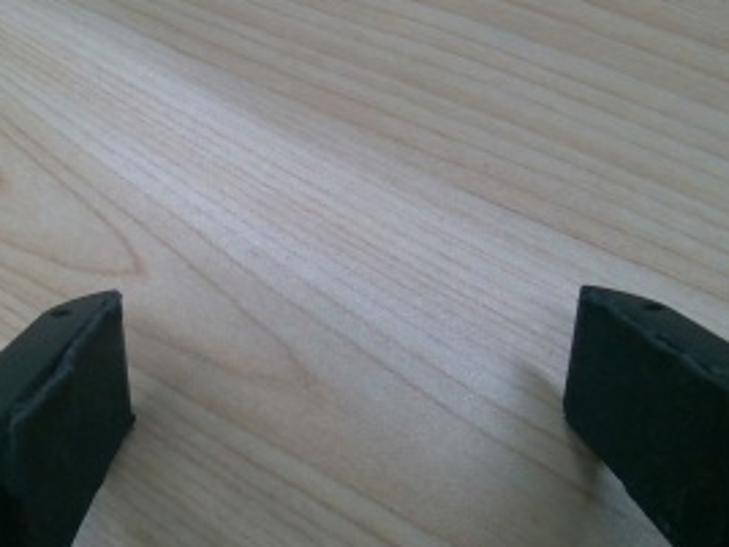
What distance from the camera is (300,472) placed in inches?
3.81

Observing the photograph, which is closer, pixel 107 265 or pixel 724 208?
pixel 107 265

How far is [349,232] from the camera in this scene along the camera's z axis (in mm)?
122

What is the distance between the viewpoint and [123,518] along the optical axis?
0.090 meters

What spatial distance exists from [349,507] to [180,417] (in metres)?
0.032

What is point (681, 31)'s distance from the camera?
163 mm

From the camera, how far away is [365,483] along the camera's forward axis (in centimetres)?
9.7

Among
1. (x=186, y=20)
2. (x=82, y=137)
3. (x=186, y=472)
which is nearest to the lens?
(x=186, y=472)

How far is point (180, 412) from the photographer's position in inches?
3.91

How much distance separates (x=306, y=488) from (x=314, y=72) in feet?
0.320

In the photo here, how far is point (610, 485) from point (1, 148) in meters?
0.139

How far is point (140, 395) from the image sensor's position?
0.328 ft

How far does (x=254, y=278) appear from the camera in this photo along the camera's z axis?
114 millimetres

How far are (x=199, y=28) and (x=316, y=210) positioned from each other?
0.065 meters

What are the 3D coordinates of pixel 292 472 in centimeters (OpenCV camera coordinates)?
(-1.2, 3.3, 9.7)

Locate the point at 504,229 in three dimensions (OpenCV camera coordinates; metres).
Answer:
(0.028, -0.009, 0.126)

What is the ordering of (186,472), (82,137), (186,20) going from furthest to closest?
1. (186,20)
2. (82,137)
3. (186,472)

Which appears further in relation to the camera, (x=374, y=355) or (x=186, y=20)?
(x=186, y=20)

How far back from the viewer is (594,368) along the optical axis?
0.085 metres

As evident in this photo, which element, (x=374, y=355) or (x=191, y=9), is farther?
(x=191, y=9)

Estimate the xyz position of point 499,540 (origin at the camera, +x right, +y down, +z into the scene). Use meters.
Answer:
(0.021, 0.042, 0.095)

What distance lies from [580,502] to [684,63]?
0.377 feet

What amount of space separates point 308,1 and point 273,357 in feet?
0.335
